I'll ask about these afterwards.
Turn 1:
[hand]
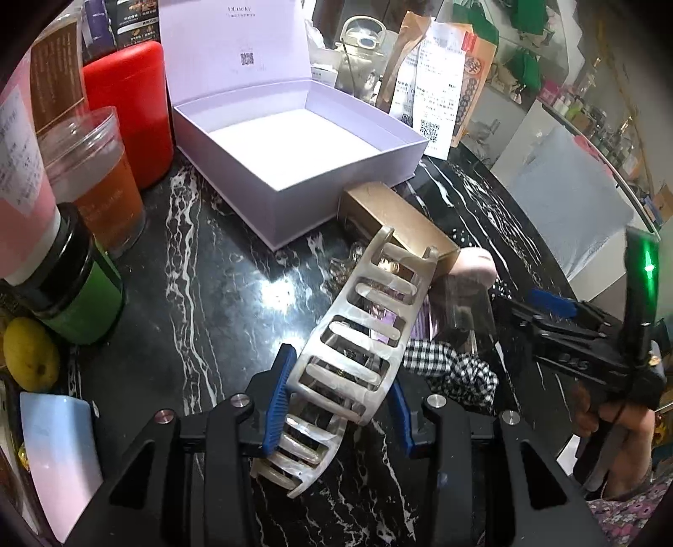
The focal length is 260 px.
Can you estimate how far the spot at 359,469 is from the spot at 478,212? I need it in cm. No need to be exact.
Around 33 cm
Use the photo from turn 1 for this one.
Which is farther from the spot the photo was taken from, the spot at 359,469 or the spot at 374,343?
The spot at 359,469
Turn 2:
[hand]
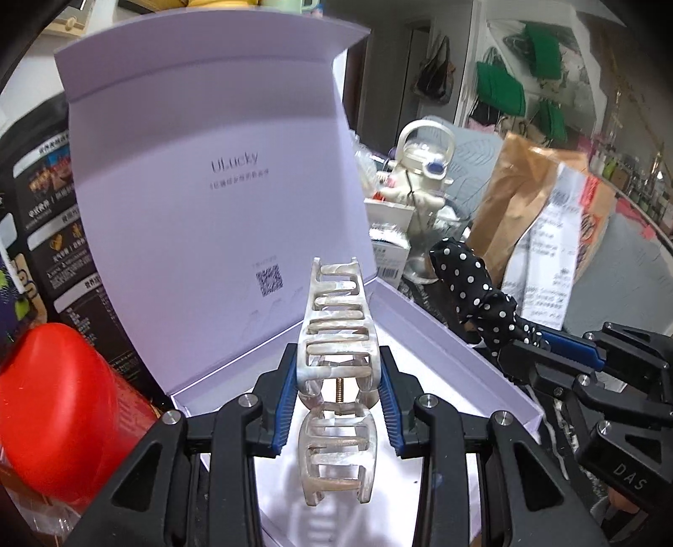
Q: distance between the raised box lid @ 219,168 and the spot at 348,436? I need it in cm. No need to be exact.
Around 17 cm
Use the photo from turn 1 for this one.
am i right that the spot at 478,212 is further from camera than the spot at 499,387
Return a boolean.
True
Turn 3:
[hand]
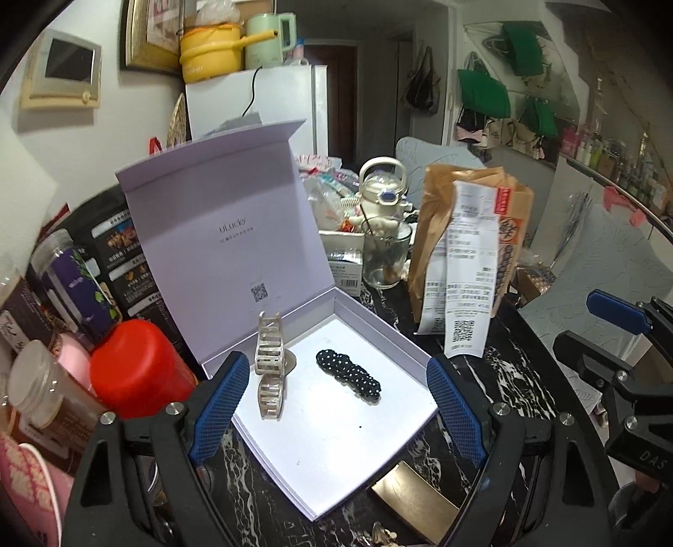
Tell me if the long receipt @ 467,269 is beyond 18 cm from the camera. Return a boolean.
True
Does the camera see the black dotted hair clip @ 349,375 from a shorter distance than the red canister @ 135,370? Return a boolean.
False
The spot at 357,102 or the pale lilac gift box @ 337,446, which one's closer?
The pale lilac gift box @ 337,446
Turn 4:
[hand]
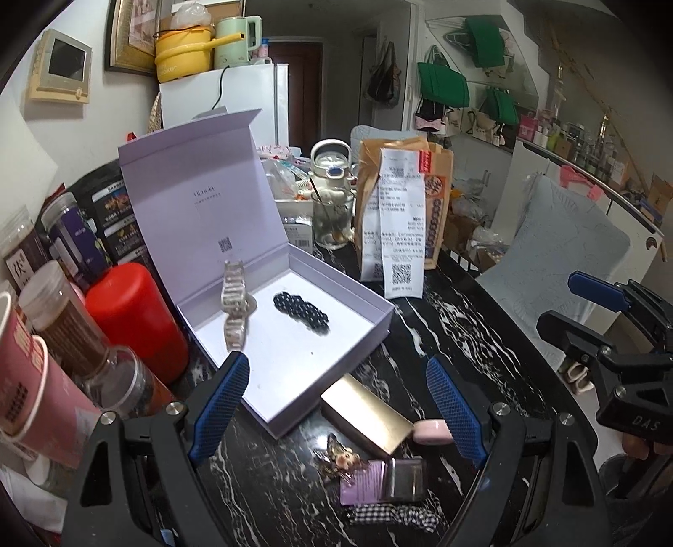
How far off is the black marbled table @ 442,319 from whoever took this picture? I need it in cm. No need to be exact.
Around 40 cm
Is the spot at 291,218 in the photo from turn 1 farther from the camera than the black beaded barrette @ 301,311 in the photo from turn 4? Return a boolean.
False
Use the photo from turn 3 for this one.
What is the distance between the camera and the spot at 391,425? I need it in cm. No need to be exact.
Around 28 cm
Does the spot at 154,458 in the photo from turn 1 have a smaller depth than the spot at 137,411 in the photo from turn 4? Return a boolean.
True
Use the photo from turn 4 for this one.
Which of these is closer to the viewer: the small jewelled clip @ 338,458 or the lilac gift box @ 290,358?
The small jewelled clip
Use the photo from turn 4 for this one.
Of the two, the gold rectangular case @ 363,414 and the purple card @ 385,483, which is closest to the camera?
The purple card
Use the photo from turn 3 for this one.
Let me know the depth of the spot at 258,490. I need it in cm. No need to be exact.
Around 21 cm
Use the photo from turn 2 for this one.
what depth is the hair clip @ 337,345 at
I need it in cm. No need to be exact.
Around 10 cm
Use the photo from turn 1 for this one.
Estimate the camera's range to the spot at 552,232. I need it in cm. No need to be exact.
Around 64 cm
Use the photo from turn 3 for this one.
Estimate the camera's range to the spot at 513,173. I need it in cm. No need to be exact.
Around 172 cm
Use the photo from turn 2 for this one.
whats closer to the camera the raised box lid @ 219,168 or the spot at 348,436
The spot at 348,436
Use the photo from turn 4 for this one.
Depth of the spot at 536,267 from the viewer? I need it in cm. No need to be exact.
Around 70 cm
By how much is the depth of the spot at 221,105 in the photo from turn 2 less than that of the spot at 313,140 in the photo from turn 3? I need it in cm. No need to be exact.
73 cm
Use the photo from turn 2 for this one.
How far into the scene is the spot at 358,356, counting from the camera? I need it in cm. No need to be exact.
Around 10 cm
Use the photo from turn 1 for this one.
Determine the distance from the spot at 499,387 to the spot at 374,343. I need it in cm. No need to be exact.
Around 16 cm
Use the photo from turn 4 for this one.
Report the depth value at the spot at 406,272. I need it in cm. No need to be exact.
Around 42 cm
